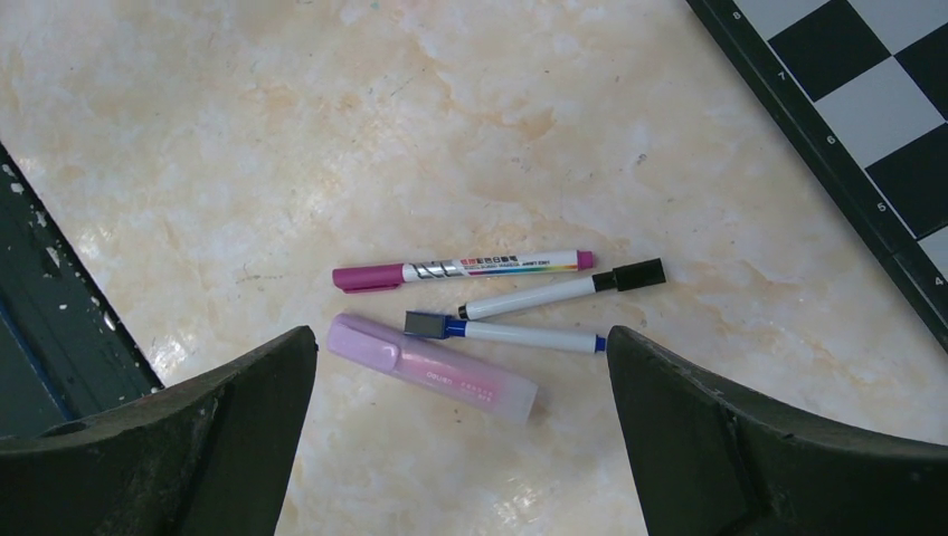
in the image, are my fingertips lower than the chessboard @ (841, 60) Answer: Yes.
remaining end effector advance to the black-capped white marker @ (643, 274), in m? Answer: About 0.070 m.
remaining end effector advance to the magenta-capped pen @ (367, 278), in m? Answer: About 0.089 m.
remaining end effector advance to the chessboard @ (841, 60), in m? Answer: About 0.125 m.
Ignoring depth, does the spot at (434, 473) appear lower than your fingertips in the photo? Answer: Yes.
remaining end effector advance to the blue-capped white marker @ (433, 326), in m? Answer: About 0.061 m.
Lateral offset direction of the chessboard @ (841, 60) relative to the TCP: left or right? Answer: Right.
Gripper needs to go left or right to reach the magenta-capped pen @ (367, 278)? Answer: Left.
